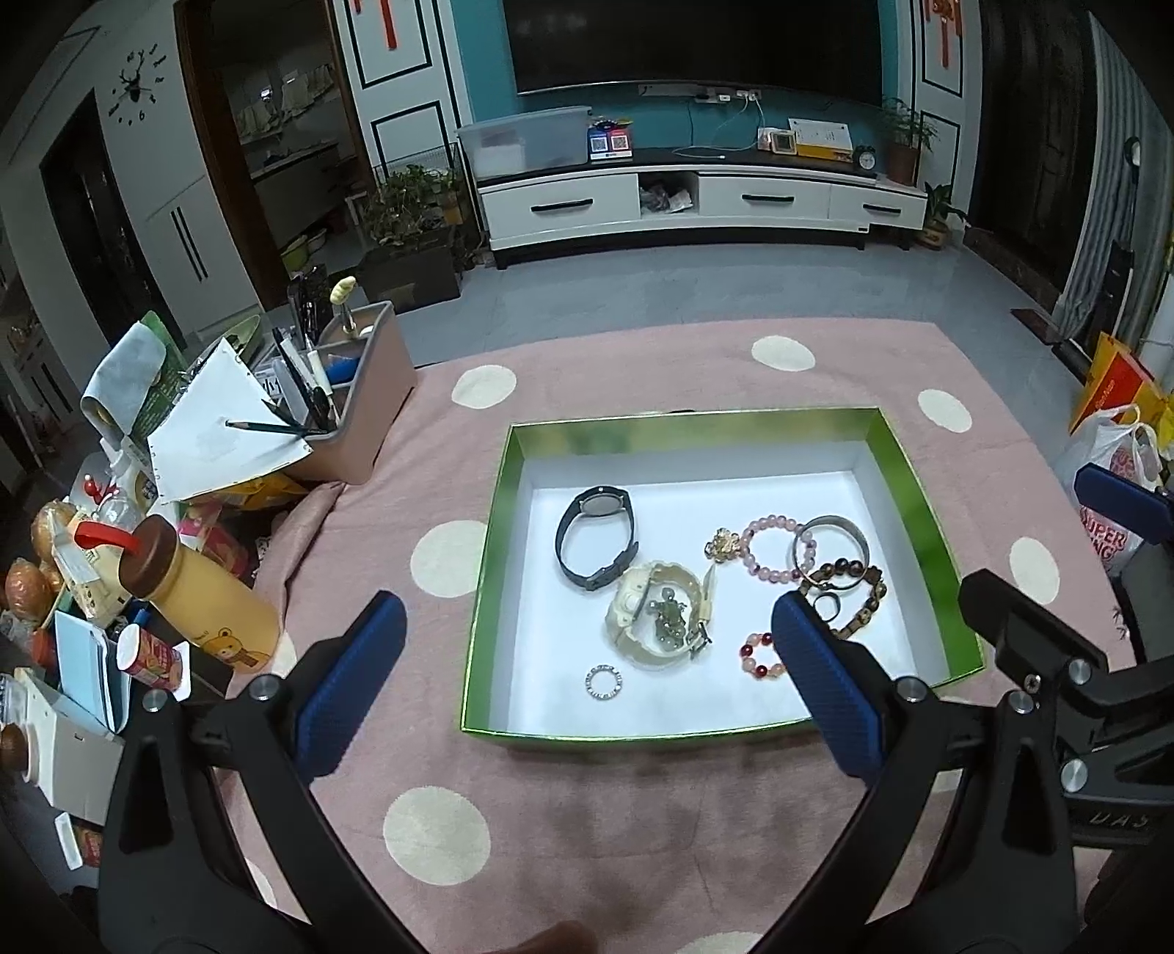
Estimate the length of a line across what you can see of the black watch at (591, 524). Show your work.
Actual size ~ 6.8 cm
Endpoints: (585, 491), (604, 586)
Size in pixels = sqrt((604 - 585)**2 + (586 - 491)**2) = 97 px
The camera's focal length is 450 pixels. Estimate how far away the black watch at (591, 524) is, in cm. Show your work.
Distance = focal length * actual size / size in pixels = 450 * 6.8 / 97 = 31.5 cm
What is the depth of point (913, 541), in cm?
24.0
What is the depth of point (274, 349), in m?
0.376
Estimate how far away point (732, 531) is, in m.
0.305
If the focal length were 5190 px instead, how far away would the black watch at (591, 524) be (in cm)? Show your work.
Distance = focal length * actual size / size in pixels = 5190 * 6.8 / 97 = 363.8 cm
